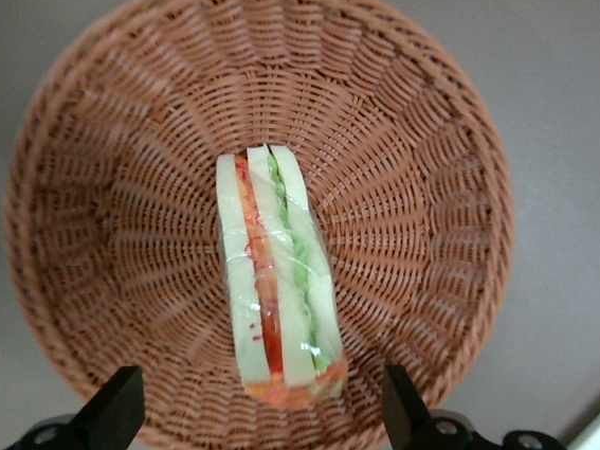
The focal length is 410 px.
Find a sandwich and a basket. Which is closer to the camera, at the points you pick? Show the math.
Sandwich: pixel (274, 294), depth ~ 18.4 cm
Basket: pixel (131, 189), depth ~ 27.2 cm
Compare the depths: 18.4 < 27.2
Closer: sandwich
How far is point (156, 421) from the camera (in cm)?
25.8
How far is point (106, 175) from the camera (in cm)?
26.8
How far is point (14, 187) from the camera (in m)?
0.230
